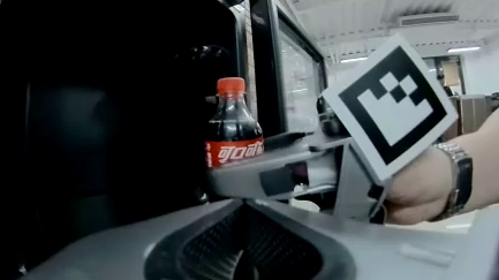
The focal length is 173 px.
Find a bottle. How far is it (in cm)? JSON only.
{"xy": [234, 129], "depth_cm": 15.6}
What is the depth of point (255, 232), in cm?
9.4
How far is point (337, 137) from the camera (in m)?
0.100
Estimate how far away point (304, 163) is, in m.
0.115
